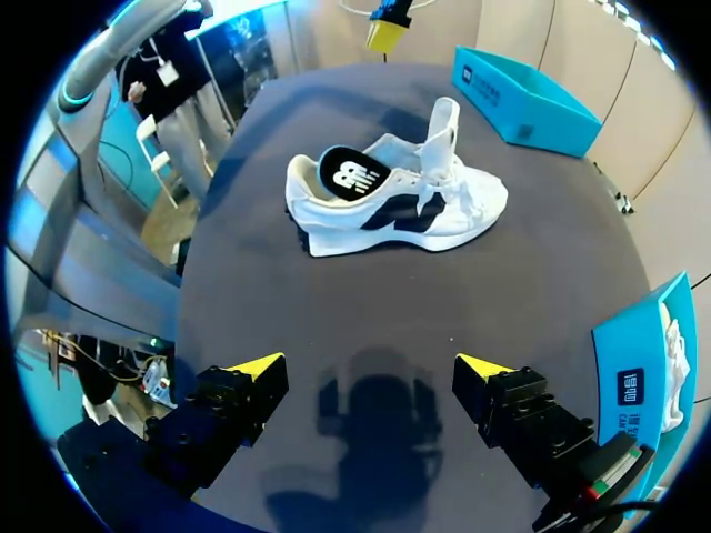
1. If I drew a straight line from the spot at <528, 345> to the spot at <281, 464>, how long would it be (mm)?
roughly 341 millimeters
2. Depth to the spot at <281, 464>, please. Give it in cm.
Somewhere near 19.6 centimeters.
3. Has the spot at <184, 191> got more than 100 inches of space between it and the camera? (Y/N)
N
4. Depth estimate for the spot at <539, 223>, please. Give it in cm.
The depth is 30.8 centimeters.
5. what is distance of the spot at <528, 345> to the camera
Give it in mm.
Estimated at 239 millimeters.
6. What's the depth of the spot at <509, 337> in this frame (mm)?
Close to 246 millimeters.
